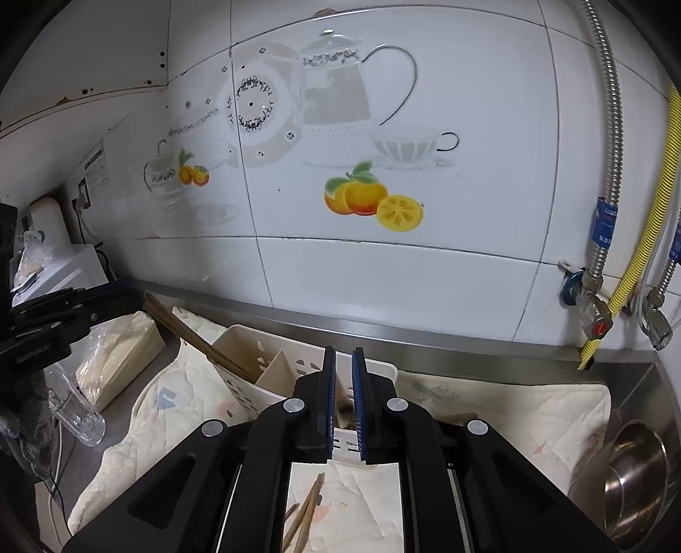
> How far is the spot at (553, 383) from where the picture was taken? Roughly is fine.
0.25 m
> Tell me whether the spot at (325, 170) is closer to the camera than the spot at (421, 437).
No
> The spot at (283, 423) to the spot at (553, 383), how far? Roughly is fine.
0.36 m
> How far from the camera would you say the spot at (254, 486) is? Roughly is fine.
0.05 m
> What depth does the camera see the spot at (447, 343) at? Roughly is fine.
0.28 m
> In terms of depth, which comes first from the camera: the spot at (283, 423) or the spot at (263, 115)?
The spot at (283, 423)
